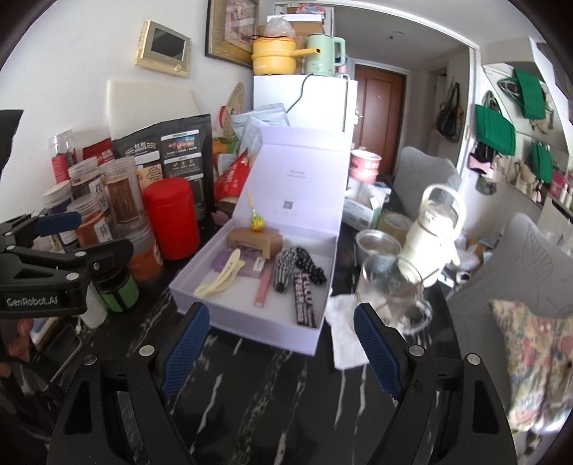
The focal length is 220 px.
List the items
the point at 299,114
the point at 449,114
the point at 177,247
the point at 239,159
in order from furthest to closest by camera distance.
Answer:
1. the point at 449,114
2. the point at 299,114
3. the point at 239,159
4. the point at 177,247

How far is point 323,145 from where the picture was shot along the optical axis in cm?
48.6

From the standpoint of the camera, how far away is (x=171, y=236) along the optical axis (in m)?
0.38

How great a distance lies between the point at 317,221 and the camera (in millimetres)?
423

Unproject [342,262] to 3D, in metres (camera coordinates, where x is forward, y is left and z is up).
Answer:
(0.436, -0.124, -0.037)

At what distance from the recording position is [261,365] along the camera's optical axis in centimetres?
25.7

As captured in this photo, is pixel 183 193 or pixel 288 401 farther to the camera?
pixel 183 193

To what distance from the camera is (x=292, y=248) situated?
16.20 inches

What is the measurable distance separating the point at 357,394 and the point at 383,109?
4038mm

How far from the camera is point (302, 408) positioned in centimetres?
20.9

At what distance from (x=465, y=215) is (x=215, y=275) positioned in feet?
1.49

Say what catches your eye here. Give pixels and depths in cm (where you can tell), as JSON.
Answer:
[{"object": "glass mug", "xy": [392, 301]}, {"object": "white napkin", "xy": [343, 339], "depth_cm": 28.8}]

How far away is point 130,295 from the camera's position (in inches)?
11.92

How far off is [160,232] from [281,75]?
0.93m

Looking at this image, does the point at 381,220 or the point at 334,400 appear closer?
the point at 334,400

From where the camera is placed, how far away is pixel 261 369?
25.2cm

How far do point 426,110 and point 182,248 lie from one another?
3315mm

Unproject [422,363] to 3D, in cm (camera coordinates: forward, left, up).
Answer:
(6.2, -5.3, -4.5)
